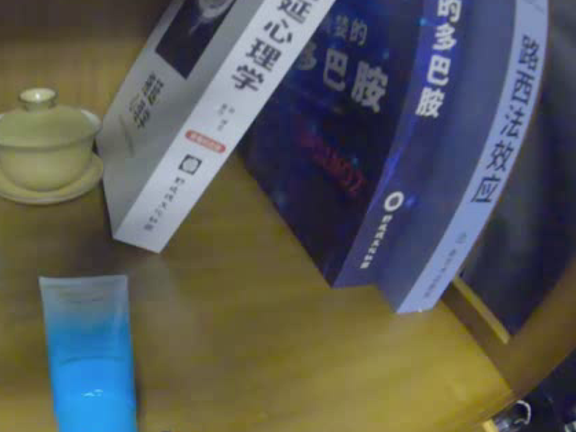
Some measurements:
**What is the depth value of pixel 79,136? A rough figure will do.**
approximately 27 cm

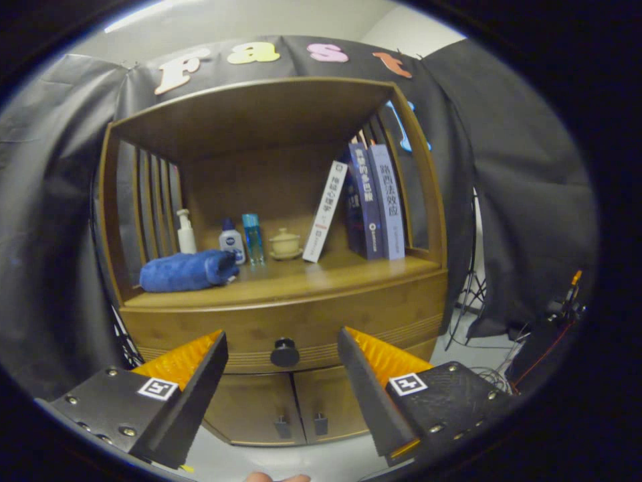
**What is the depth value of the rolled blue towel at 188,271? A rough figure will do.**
approximately 31 cm

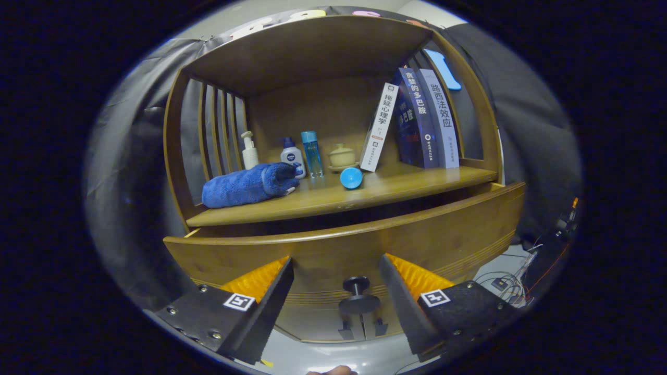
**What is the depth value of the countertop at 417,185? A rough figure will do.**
approximately 21 cm

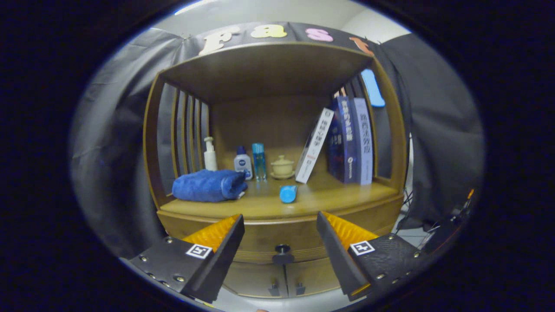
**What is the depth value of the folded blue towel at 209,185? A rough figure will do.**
approximately 27 cm

